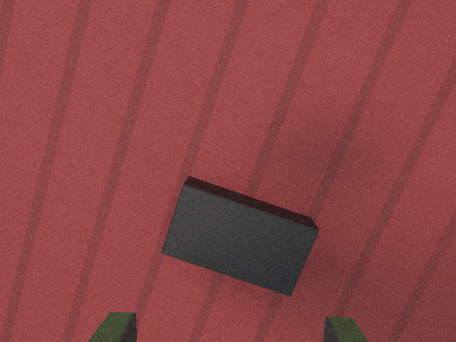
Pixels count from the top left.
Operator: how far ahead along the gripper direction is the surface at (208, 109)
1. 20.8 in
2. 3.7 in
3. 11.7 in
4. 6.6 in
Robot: 2
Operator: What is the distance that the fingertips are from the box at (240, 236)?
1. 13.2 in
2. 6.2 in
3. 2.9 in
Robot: 3
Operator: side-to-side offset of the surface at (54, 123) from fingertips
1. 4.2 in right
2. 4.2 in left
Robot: 2
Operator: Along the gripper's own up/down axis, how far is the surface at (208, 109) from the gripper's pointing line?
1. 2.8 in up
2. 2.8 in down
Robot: 1
